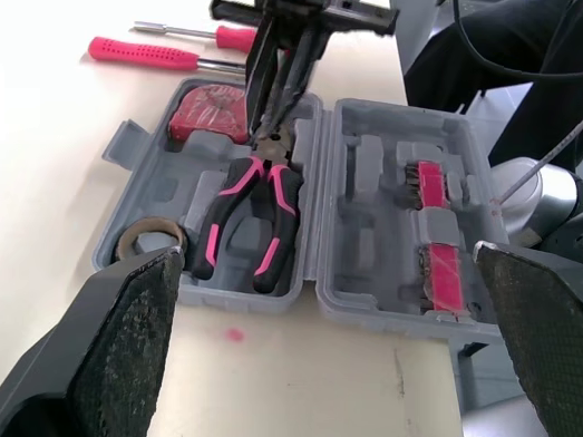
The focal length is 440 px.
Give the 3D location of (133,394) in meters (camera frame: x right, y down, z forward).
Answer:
(-0.026, 0.029, 0.073)

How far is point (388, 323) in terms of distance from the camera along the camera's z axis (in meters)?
0.231

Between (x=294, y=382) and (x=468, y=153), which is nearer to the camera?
(x=294, y=382)

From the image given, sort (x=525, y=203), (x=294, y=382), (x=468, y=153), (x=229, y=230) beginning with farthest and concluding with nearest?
(x=525, y=203) > (x=468, y=153) > (x=229, y=230) > (x=294, y=382)

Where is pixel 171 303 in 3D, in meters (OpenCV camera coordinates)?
(-0.026, 0.019, 0.096)

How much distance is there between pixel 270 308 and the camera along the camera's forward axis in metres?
0.242

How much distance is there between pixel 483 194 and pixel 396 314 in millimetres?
125

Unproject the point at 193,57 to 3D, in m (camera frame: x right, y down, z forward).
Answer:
(-0.089, -0.147, 0.398)

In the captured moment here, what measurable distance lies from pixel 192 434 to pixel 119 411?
0.523 ft

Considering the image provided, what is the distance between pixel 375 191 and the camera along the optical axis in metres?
0.296

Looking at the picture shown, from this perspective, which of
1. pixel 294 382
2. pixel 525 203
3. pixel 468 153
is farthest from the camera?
pixel 525 203

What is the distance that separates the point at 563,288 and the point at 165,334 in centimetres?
7.5

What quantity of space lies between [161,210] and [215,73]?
0.179 metres

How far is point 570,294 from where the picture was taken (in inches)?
2.76

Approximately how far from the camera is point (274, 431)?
0.211 m

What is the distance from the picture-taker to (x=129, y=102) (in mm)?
371

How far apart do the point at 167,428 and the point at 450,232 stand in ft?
0.632

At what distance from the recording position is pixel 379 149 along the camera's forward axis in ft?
1.051

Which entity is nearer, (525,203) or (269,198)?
(269,198)

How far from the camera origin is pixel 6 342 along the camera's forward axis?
231 mm

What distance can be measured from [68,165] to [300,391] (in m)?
0.230

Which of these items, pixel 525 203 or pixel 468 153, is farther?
pixel 525 203

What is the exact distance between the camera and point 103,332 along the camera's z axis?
6.3 centimetres
